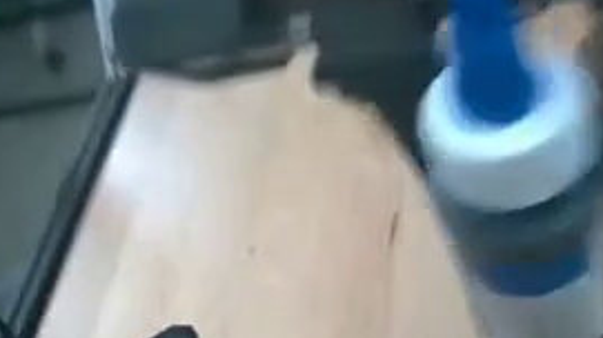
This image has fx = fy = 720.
Q1. Depth estimate for the spot at pixel <292, 112>, please. Measure in inches. Just the number.
A1. 20.4

Q2. What's the straight distance from the spot at pixel <292, 112> over to the spot at pixel <285, 203>? Measure in inches. Just the number.
A2. 3.3

Q3. What's the depth of the spot at pixel <412, 1> in this frame? Measure in inches. Just the number.
A3. 6.4

Q4. What's the distance to the spot at pixel <308, 334> from the camera position? Measure in inches. Just the number.
A4. 15.3

Q5. Is it the spot at pixel <450, 27> or the spot at pixel <285, 203> that's closer to the camera?
A5. spot at pixel <450, 27>

Q6. the depth at the spot at pixel <310, 158>? Measure in inches. Just the number.
A6. 18.9

Q7. How far does the spot at pixel <170, 314> lie from the point of view of this shot? Measure in inches. Just the number.
A7. 17.1

